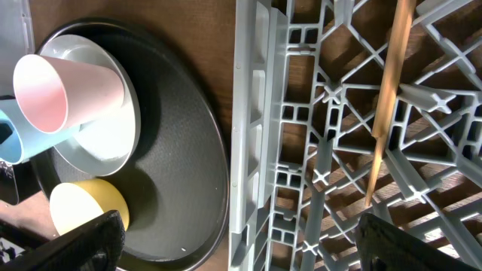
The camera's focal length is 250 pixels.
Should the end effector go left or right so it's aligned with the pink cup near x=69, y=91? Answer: Left
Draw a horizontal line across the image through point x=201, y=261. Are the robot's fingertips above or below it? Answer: Above
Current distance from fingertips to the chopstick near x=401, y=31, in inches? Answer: 7.1 in
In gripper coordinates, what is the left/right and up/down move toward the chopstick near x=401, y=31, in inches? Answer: 4.6 in right, then 2.6 in up
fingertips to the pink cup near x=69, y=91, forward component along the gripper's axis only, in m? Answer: 0.155 m
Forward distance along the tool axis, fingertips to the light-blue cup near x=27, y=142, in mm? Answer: 170 mm
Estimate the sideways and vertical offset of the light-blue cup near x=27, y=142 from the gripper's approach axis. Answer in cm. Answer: 23.9 cm left, then 5.0 cm down
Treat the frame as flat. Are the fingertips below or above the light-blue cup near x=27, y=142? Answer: Below
